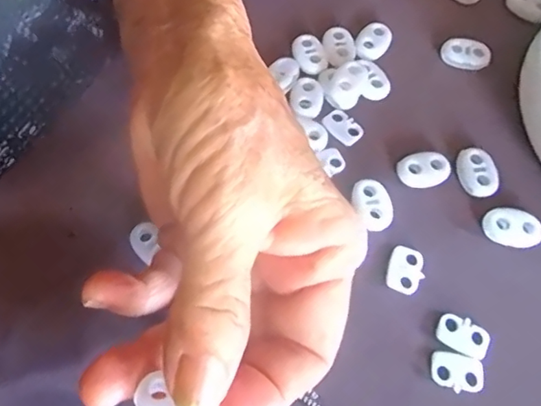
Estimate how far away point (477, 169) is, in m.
0.221
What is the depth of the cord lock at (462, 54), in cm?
25.1
